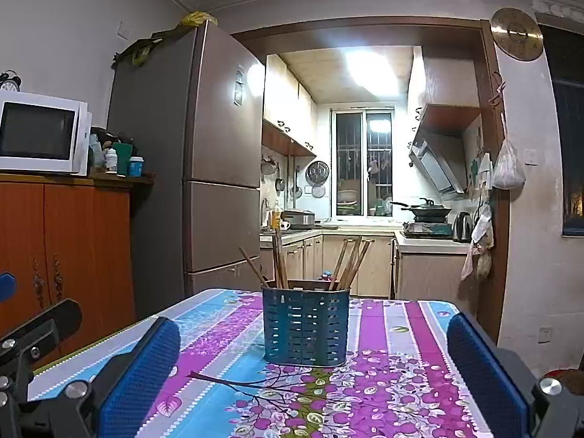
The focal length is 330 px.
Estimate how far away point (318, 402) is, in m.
0.413
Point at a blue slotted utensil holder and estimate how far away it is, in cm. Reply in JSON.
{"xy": [305, 327], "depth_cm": 51.9}
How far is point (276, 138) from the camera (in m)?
2.856
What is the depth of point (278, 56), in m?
2.461
